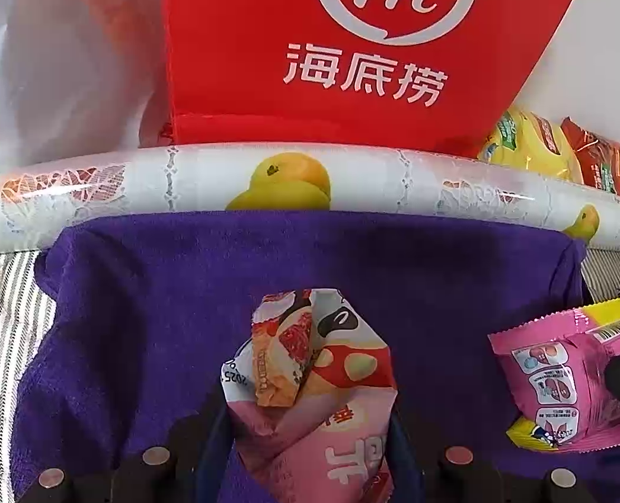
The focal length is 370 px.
Is point (x=101, y=298) nearer to the camera than point (x=59, y=334), or the other way round? Return JSON. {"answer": "point (x=59, y=334)"}
which is deeper point (x=383, y=96) or point (x=351, y=465)
Return JSON. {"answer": "point (x=383, y=96)"}
Can you tell me which is farther away, point (x=527, y=146) or point (x=221, y=295)? Return JSON. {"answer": "point (x=527, y=146)"}
How far back from the lens is point (x=575, y=199), in inches? Roughly is fine. Return JSON. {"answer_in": 9}
